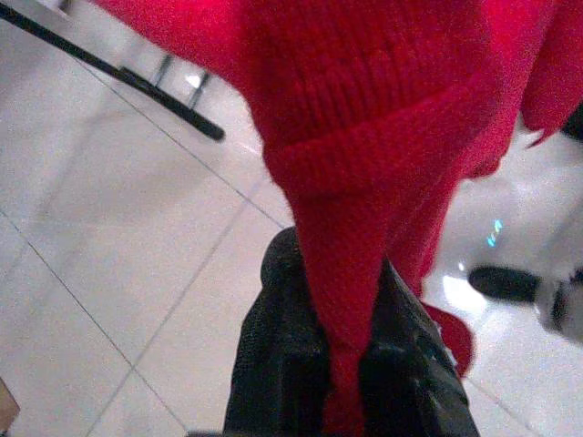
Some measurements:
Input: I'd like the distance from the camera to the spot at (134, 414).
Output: About 37.3 inches.
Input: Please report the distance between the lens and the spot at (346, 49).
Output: Roughly 2.1 inches from the viewpoint.
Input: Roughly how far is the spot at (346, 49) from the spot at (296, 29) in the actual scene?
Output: My estimate is 0.3 inches.
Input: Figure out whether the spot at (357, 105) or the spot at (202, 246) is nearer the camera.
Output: the spot at (357, 105)
